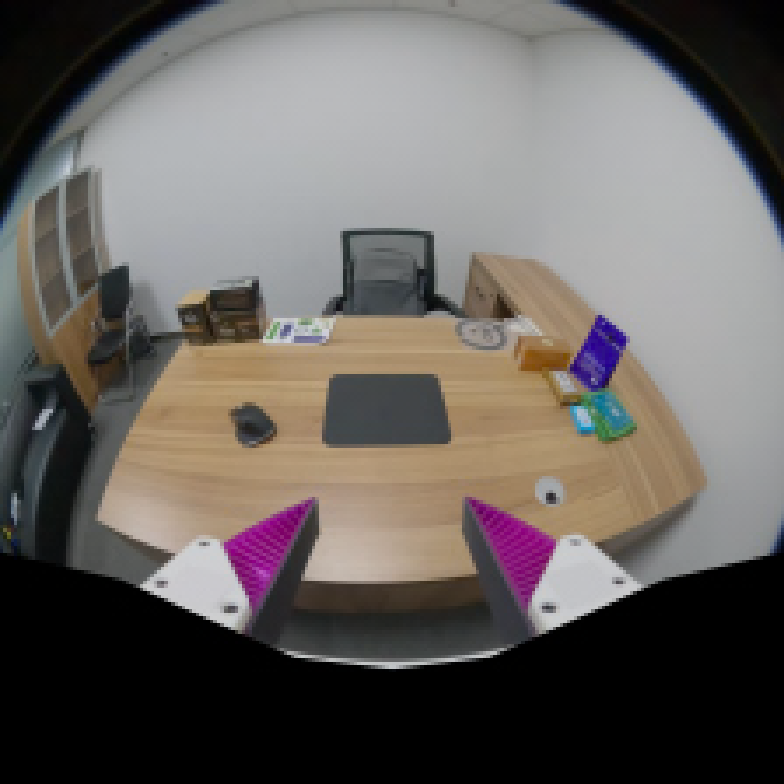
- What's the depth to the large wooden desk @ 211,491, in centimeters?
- 47.1 centimeters
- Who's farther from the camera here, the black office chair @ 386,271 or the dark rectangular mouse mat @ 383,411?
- The black office chair
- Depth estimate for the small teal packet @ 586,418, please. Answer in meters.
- 0.633 meters
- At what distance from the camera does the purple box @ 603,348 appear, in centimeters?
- 68.3 centimeters
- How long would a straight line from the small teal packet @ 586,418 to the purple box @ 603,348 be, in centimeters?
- 21.7 centimeters
